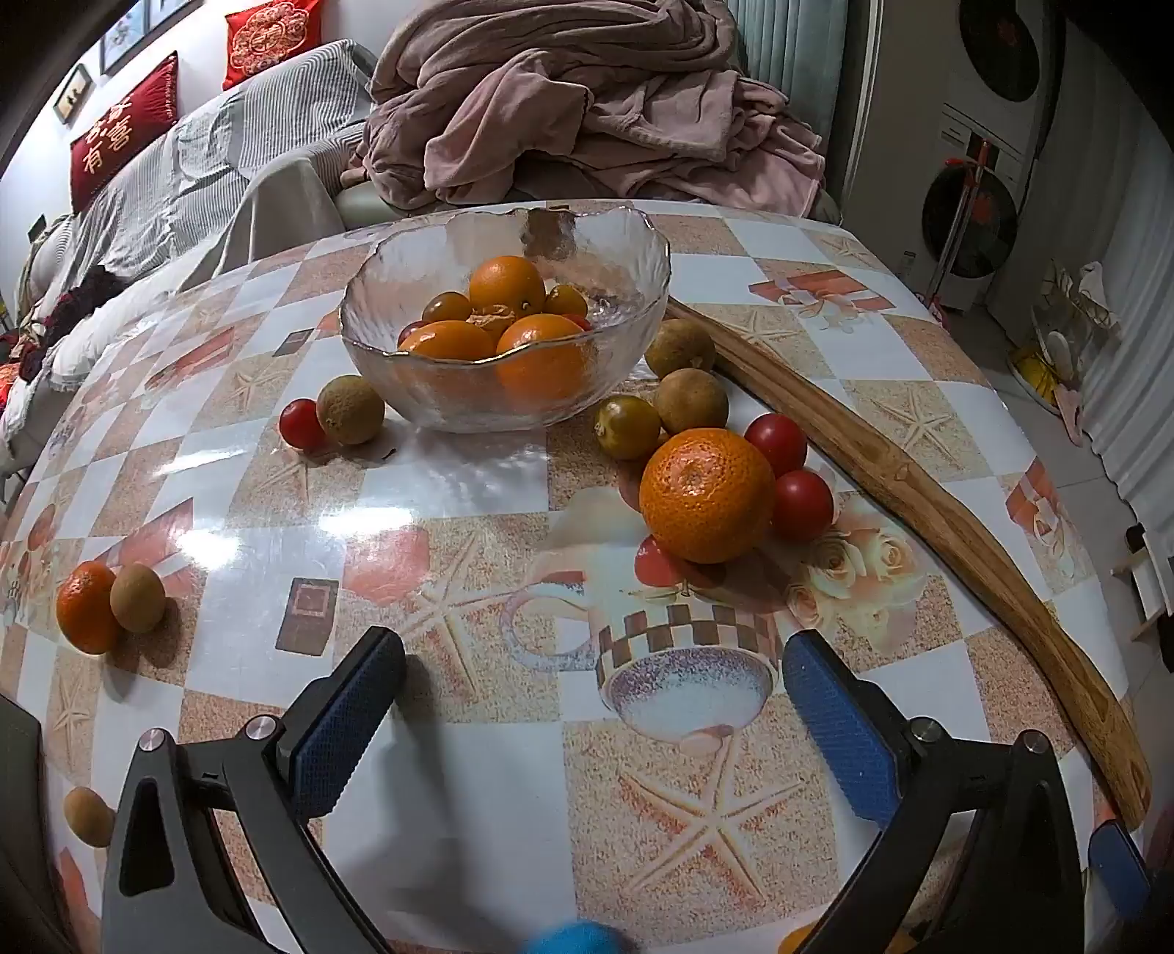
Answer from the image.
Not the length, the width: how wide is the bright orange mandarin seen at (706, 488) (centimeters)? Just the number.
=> 3.6
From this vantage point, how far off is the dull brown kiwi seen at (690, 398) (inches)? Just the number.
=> 5.5
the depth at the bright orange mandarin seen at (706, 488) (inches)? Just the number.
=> 4.3
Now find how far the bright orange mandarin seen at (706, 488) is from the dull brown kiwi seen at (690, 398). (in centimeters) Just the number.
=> 4.1
